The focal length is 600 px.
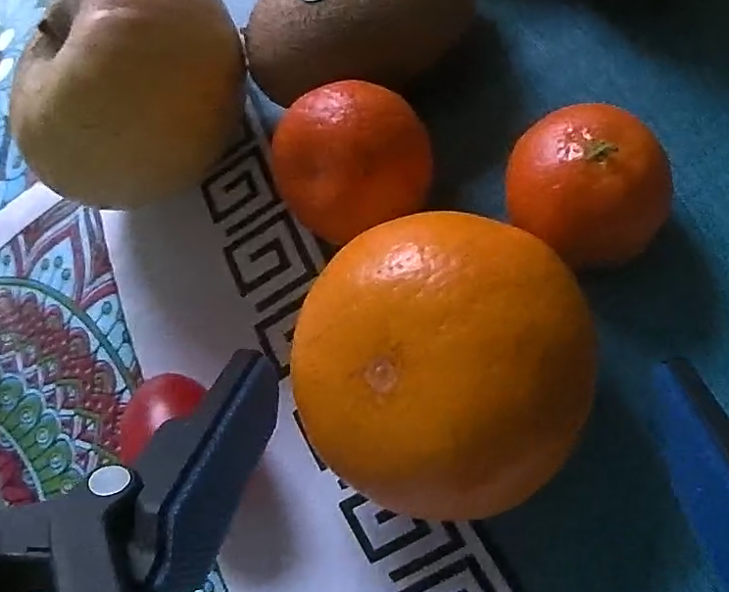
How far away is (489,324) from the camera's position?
92 mm

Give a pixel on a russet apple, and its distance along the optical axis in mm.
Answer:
(127, 80), 127 mm

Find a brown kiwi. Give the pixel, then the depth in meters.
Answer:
(361, 17), 0.134 meters

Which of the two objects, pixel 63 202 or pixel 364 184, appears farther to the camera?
pixel 63 202

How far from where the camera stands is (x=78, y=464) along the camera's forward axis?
6.38 inches

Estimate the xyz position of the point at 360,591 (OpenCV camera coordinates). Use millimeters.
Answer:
(-3, 69, 129)

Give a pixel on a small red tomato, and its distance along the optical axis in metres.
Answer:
(157, 401), 0.136 metres

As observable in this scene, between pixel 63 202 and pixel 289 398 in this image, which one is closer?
pixel 289 398

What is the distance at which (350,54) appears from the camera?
0.14 m

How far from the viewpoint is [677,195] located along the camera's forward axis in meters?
0.13

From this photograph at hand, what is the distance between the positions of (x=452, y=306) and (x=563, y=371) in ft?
0.07

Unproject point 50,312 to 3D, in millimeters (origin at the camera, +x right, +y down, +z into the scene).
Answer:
(-105, 9, 181)

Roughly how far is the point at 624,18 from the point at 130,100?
5.34 inches

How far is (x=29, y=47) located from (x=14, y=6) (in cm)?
16.8

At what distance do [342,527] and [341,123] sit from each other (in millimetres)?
92

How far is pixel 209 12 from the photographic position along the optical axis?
5.46 inches

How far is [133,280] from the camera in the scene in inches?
6.82

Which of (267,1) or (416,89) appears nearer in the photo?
(267,1)

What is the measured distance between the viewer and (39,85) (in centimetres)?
12.9

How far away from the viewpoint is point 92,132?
130mm
